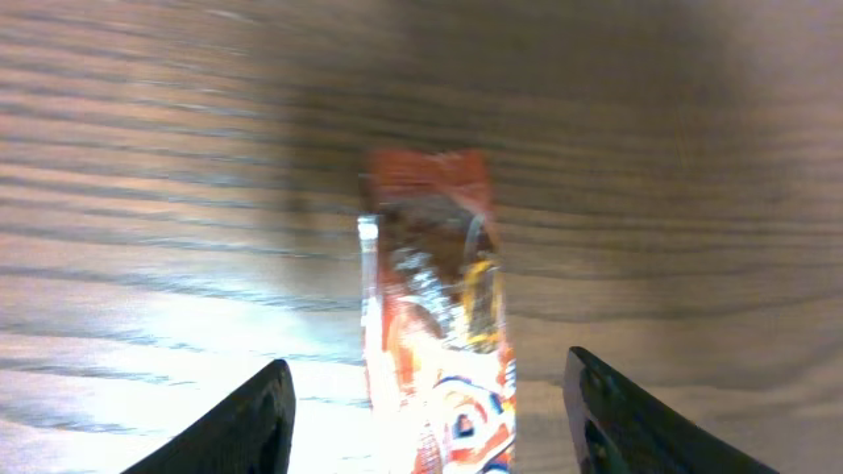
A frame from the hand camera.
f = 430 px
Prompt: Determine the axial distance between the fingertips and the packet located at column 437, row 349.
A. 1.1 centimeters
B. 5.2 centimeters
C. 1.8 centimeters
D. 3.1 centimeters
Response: D. 3.1 centimeters

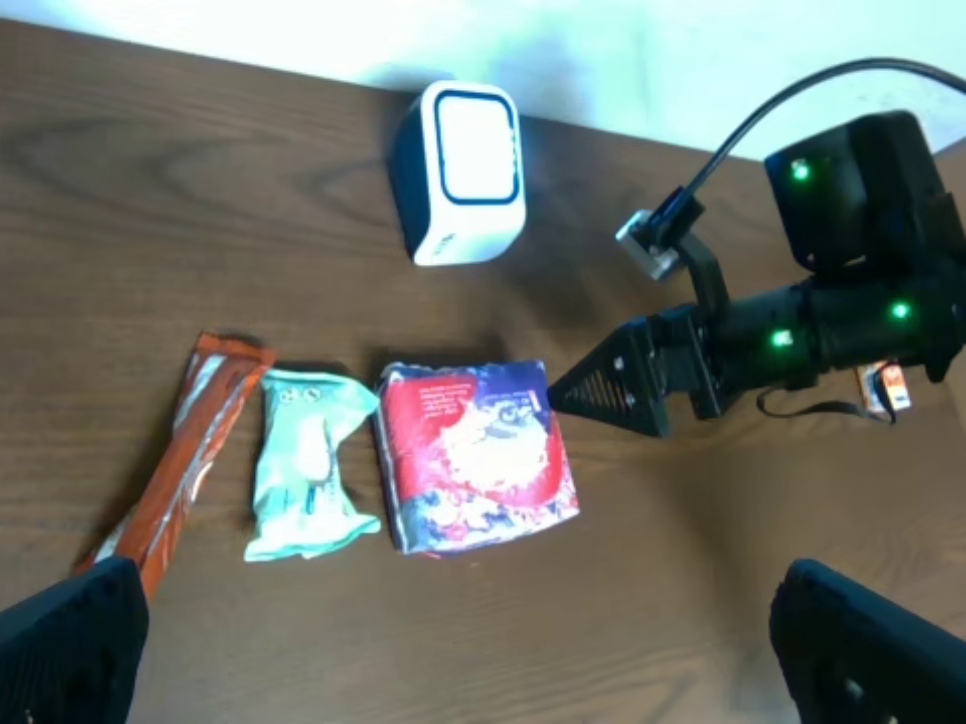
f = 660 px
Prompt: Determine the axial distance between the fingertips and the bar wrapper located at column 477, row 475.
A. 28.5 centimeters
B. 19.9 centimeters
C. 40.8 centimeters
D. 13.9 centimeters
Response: A. 28.5 centimeters

